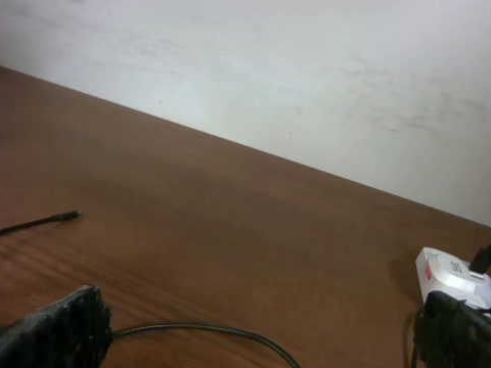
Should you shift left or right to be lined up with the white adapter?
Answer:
right
